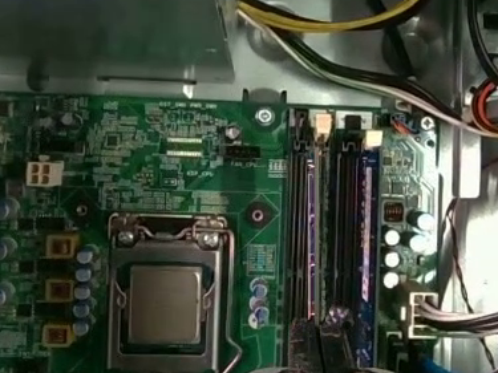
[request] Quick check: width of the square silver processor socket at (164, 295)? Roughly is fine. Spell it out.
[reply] thirty millimetres
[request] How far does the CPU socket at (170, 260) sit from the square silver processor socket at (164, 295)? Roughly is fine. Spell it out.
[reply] fourteen millimetres
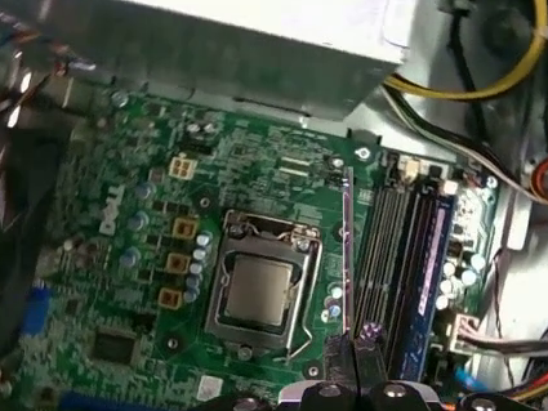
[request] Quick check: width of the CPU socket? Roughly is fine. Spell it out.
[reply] forty-nine millimetres
